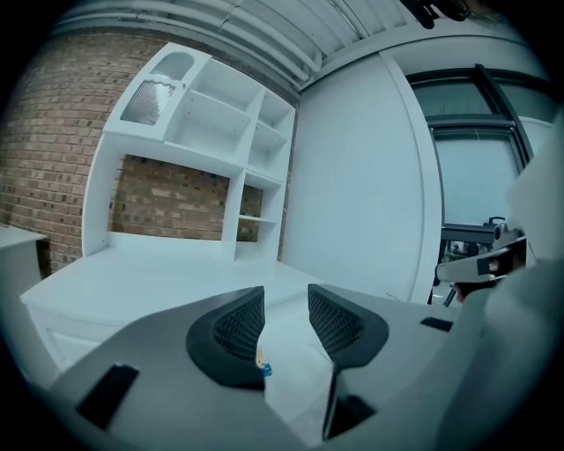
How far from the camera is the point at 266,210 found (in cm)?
92.4

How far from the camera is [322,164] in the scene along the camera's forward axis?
3.289ft

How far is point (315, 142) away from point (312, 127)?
0.20 m

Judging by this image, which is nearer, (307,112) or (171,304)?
(171,304)

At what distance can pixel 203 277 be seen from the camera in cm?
42.5

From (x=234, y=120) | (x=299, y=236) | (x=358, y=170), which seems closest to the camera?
(x=234, y=120)

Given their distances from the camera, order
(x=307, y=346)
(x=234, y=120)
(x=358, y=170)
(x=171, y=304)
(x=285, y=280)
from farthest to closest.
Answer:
1. (x=358, y=170)
2. (x=234, y=120)
3. (x=285, y=280)
4. (x=307, y=346)
5. (x=171, y=304)

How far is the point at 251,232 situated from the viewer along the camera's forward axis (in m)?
1.03

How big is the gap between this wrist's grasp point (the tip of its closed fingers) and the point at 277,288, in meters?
0.39

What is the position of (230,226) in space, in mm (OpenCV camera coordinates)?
(-284, 13, 690)

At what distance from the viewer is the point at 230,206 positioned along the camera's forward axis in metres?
0.73

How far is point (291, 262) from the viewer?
3.777 ft

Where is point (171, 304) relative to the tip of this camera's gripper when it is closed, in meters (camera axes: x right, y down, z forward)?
(-0.285, 0.145, 0.133)

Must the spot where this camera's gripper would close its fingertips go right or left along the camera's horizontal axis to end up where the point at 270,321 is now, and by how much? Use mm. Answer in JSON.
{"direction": "left", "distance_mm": 55}

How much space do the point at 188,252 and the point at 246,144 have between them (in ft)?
2.23

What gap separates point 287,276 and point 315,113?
58.16 inches

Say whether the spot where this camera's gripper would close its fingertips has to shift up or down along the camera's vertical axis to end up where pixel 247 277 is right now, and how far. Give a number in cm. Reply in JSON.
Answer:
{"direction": "down", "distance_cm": 16.2}

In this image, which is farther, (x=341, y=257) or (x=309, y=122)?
(x=309, y=122)

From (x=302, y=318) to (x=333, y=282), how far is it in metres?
0.47

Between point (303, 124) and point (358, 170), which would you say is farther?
point (303, 124)

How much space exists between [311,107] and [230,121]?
987 mm

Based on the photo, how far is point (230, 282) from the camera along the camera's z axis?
1.448 feet

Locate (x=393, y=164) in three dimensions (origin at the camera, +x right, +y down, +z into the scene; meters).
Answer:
(0.645, -0.353, 0.610)

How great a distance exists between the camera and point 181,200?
69.6 centimetres

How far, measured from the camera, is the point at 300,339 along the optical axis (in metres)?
0.35

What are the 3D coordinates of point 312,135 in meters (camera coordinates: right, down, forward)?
(0.273, -0.838, 1.098)

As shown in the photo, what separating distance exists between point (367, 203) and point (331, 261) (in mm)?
443
